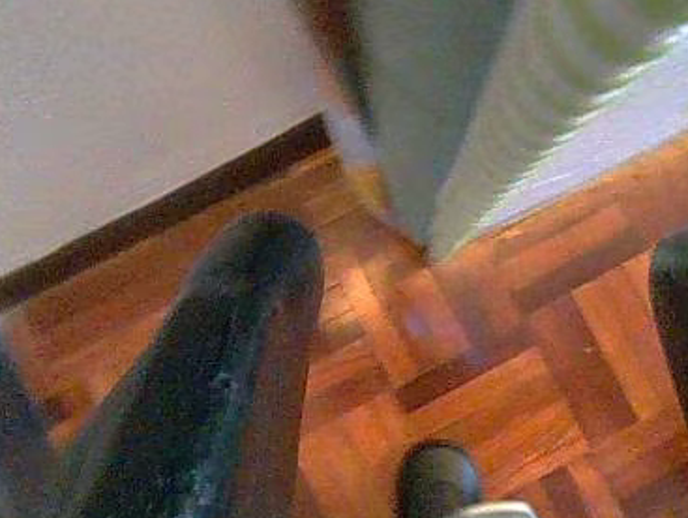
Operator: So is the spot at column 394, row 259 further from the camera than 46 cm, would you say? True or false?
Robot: true
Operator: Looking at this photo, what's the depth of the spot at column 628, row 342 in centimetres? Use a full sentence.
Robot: Relative to the camera, the spot at column 628, row 342 sits at a depth of 73.2 cm.
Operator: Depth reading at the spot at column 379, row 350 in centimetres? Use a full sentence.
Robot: The spot at column 379, row 350 is at a depth of 75.8 cm.
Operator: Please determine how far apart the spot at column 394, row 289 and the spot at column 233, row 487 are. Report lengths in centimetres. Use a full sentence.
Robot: Going straight from the spot at column 394, row 289 to the spot at column 233, row 487 covers 69.0 cm.
